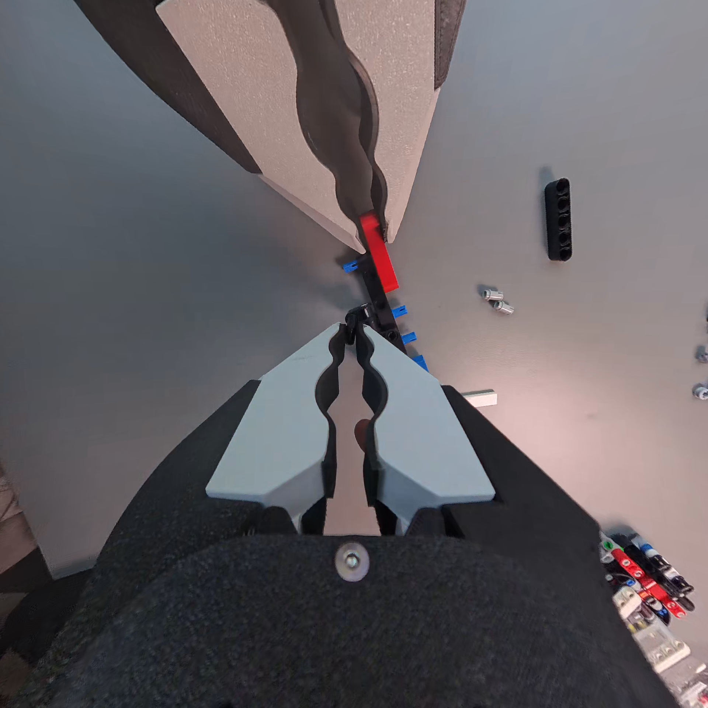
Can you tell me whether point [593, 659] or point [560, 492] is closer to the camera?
Point [593, 659]
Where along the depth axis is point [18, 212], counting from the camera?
15 centimetres
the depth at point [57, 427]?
18 centimetres
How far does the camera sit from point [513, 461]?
7 centimetres
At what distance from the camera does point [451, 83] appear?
14 centimetres
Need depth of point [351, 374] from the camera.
18 centimetres
